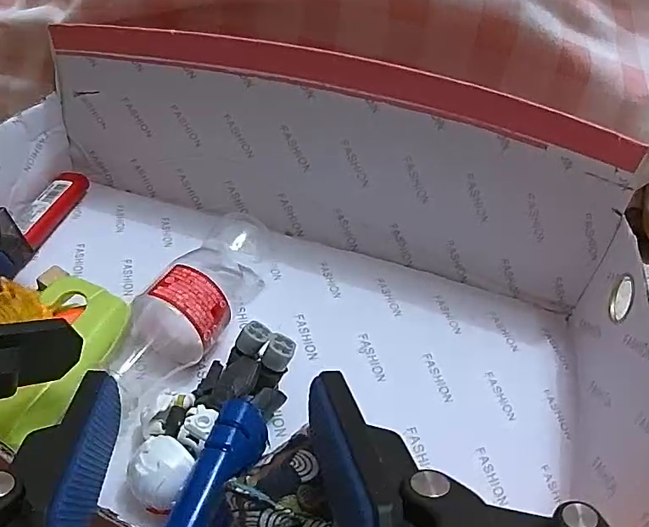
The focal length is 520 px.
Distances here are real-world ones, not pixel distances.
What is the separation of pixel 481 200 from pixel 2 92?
27.1 centimetres

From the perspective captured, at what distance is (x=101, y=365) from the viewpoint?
165mm

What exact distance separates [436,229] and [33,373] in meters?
0.17

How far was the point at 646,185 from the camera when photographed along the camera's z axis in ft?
1.00

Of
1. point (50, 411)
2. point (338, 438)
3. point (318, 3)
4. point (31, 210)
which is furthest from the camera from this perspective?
point (31, 210)

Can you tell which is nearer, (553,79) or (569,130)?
(569,130)

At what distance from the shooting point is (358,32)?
0.674 feet

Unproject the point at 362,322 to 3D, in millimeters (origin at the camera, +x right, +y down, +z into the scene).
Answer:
(16, 24, 211)

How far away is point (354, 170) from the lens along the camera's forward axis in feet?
0.72

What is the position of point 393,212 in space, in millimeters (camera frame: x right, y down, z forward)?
(31, -22, 229)

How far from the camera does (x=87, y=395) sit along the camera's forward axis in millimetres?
100

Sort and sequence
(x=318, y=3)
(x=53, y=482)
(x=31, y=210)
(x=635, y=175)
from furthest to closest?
(x=31, y=210) → (x=318, y=3) → (x=635, y=175) → (x=53, y=482)

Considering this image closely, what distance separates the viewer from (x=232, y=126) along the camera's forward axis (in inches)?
8.83

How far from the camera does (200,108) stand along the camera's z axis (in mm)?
222

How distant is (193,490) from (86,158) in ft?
0.67

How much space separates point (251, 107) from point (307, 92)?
27 mm

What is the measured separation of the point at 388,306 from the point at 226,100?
0.368 ft

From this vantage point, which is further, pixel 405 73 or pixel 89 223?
pixel 89 223

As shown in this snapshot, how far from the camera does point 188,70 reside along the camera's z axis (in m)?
0.21

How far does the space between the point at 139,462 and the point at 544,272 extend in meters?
0.18

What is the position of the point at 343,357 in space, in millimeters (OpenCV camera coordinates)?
(8, 35, 195)

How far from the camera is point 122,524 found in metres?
0.09

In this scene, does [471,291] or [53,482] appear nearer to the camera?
[53,482]
